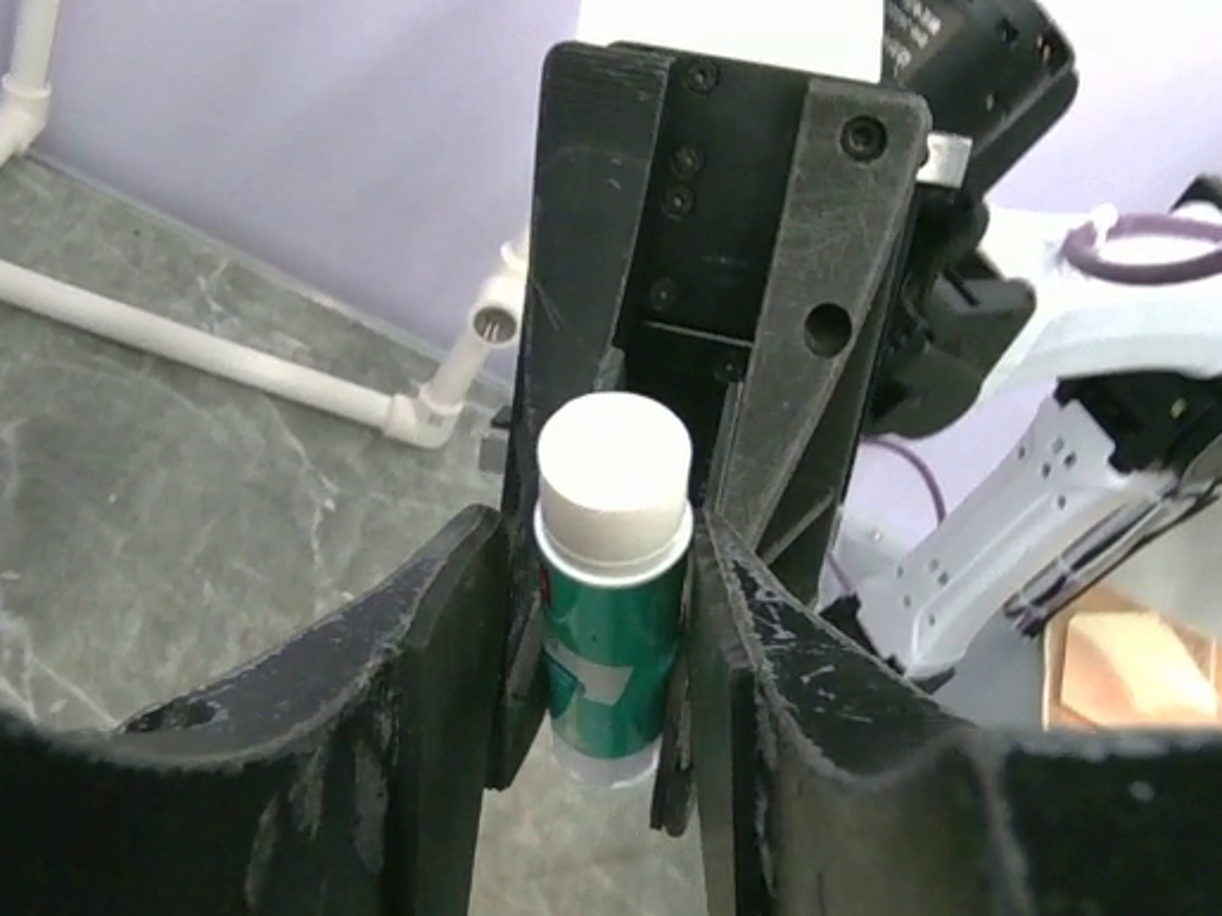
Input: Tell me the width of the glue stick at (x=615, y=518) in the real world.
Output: My estimate is 1.7 cm.
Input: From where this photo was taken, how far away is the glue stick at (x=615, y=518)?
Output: The camera is 11.3 cm from the glue stick at (x=615, y=518).
